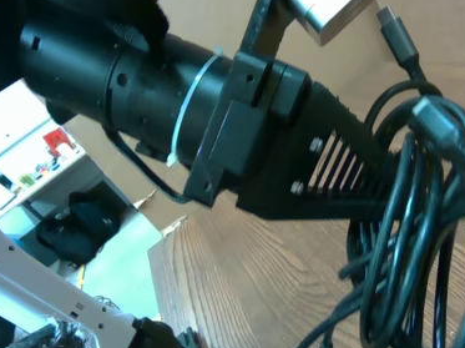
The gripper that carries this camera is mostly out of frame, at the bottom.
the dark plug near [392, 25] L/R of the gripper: right
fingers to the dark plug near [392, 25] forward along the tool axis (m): 0.146
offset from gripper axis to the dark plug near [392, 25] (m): right: 0.055, up: 0.065
